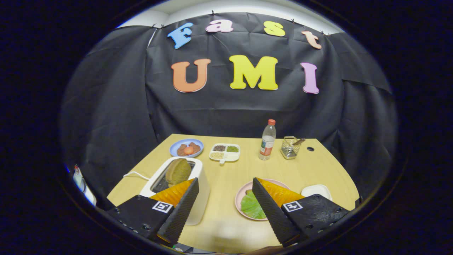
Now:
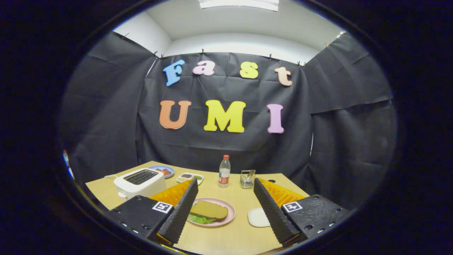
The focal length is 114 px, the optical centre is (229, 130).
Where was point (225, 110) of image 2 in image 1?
[254, 65]
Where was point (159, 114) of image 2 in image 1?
[172, 78]
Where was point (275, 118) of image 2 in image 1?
[310, 78]
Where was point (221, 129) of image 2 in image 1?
[251, 86]
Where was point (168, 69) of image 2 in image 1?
[174, 33]
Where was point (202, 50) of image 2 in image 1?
[212, 11]
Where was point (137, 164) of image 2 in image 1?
[157, 142]
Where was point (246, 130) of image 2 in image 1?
[280, 88]
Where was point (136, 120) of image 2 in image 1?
[146, 92]
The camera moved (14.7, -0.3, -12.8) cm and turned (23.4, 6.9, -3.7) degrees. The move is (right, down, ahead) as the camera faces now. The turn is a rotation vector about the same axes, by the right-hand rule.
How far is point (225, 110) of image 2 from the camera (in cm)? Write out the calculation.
Match in image 1: (254, 65)
Lens distortion: too large to triangulate
Depth by eye ≈ 97.6 cm
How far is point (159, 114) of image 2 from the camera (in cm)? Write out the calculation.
Match in image 1: (172, 78)
Lens distortion: too large to triangulate
Depth by eye ≈ 92.7 cm
